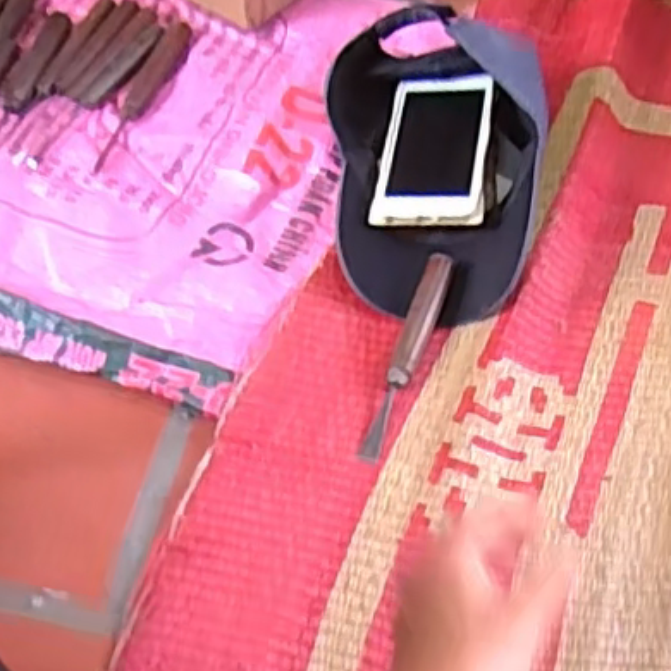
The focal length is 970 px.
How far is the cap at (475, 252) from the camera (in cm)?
77.2
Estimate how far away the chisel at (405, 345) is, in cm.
71.9
